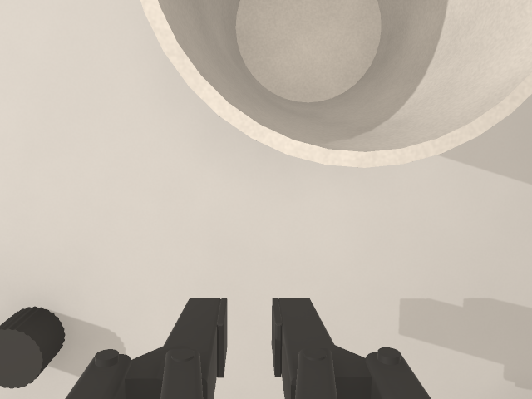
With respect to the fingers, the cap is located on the left.
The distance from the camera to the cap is 0.170 m.
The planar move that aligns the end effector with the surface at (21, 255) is 0.092 m to the left and 0.005 m up.
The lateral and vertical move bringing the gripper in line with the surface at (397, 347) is 0.063 m to the right and 0.037 m down.
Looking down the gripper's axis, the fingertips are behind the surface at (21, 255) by 0.057 m.
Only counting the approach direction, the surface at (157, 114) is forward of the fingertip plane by 0.056 m.
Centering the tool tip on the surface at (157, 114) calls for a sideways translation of 0.035 m to the left.
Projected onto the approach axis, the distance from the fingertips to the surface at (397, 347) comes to 0.057 m.
